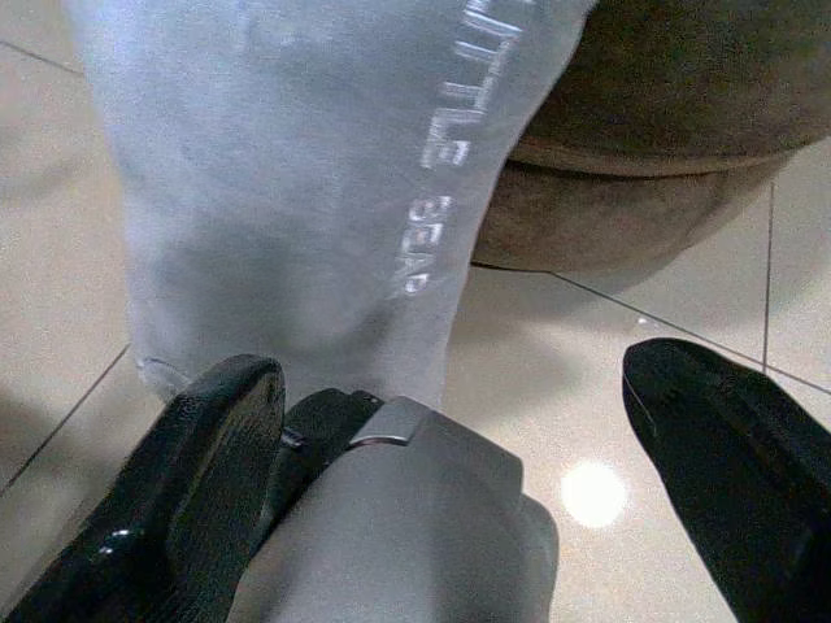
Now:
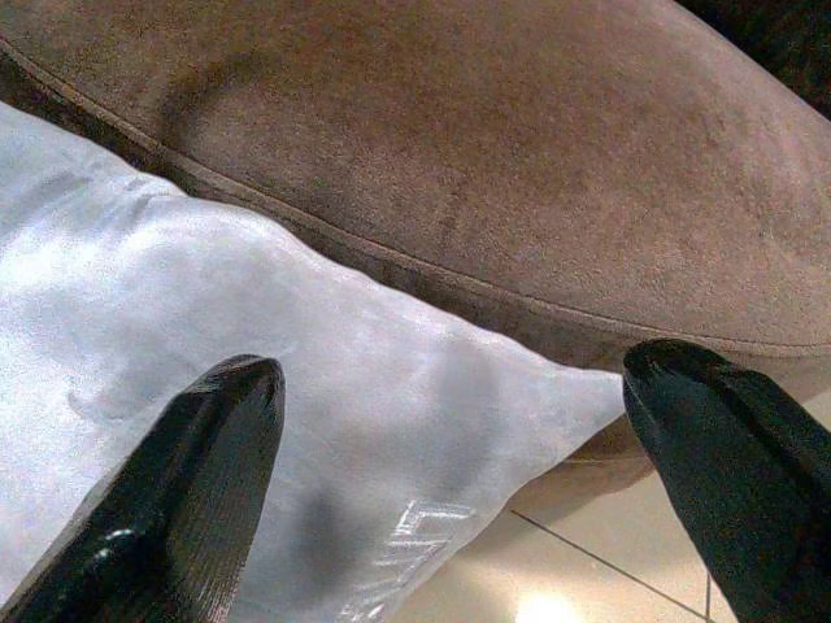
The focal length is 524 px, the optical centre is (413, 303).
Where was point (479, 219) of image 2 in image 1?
out of view
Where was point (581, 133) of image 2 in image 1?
out of view
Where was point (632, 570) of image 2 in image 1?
[697, 324]
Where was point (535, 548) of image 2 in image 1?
[605, 309]
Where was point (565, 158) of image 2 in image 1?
out of view
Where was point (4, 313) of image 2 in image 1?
out of view
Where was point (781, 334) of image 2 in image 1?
out of view
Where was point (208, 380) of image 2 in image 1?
on the gripper
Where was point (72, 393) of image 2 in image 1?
out of view
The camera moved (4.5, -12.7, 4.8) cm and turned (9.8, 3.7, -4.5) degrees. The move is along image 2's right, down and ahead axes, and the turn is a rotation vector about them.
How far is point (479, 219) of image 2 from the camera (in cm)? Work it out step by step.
In image 1: out of view, so can't triangulate
Depth ≈ 22.1 cm
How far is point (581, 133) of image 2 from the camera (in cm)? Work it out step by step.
In image 1: out of view, so can't triangulate
Depth ≈ 24.2 cm
